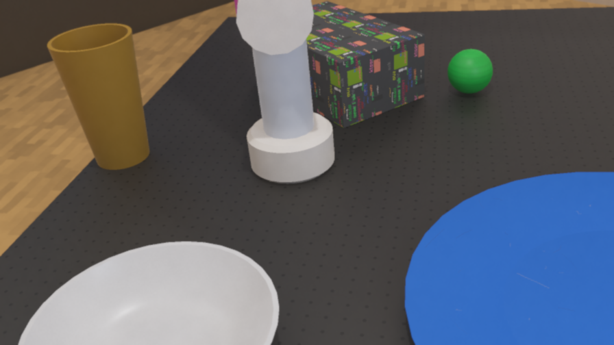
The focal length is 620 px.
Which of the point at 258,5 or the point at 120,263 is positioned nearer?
the point at 120,263

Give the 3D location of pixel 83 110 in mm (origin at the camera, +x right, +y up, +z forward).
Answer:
(-185, 51, 515)

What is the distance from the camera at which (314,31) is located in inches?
24.33

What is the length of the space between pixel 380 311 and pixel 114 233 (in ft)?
0.70

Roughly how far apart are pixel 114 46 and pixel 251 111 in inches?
6.62

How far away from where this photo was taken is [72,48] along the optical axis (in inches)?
20.94

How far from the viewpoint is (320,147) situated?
1.615ft

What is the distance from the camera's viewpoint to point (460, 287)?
36.8 cm

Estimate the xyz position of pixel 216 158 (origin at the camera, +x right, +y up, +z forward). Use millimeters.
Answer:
(-80, 12, 549)

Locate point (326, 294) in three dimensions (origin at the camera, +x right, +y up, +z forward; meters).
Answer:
(0.012, -0.076, 0.388)

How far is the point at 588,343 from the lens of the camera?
33.2 cm

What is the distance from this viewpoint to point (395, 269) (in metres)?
0.40

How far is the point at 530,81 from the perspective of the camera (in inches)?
24.69

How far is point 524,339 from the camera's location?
339 mm

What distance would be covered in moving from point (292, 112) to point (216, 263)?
0.480 feet

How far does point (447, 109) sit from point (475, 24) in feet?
0.79

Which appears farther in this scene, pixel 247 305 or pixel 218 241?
pixel 218 241

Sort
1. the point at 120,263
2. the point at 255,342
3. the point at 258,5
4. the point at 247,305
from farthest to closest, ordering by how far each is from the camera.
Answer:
1. the point at 258,5
2. the point at 120,263
3. the point at 247,305
4. the point at 255,342

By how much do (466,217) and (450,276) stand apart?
0.197 ft

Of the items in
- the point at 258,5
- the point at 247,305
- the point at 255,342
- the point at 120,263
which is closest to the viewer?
the point at 255,342

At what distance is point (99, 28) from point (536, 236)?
39.1cm

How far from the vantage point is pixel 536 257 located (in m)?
0.40
